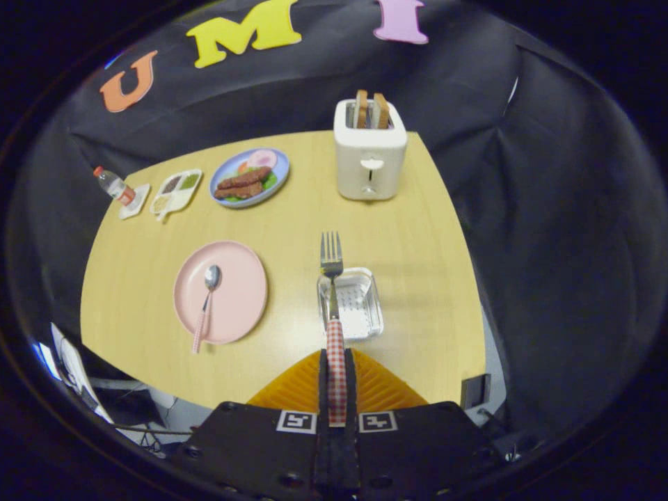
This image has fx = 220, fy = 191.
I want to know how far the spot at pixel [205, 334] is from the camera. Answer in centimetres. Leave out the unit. 32.2
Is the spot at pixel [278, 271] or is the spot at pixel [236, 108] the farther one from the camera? spot at pixel [236, 108]
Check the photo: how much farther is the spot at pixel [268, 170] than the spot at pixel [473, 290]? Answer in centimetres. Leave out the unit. 12.6
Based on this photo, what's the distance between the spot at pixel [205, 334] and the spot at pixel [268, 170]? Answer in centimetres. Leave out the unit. 41.7
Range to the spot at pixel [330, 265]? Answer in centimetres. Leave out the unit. 19.9
